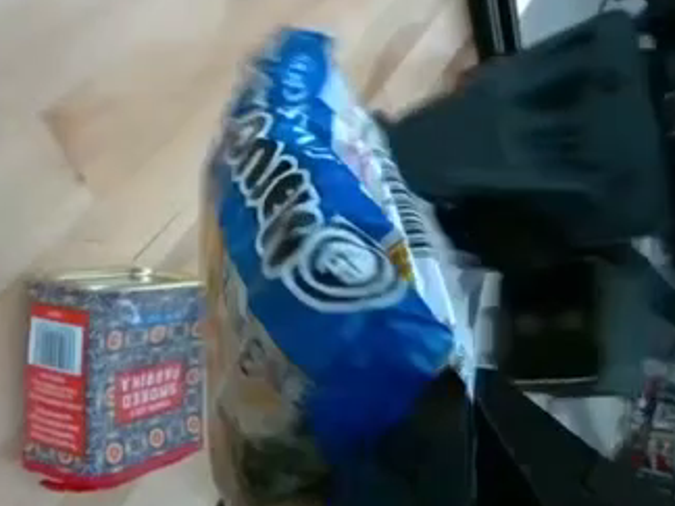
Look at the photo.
Q1. Tell me the distance from the viewpoint to the spot at 398,105. Answer in centimetres.
A1. 53.5 cm or so.

Q2. The spot at 276,130 and the spot at 207,486: which one is nearer to the camera?
A2. It looks like the spot at 276,130 is nearer.

Q3. Which sits further from the lens, the spot at 296,477 or the spot at 396,440?
A3. That's the spot at 296,477.

Q4. So how far away from us is the spot at 482,130 in this picture (centimetres)?
A4. Close to 15.7 cm.

Q5. Any idea how far the spot at 398,105 is from the spot at 267,323 (centimetres)?
A5. Estimated: 46.0 cm.

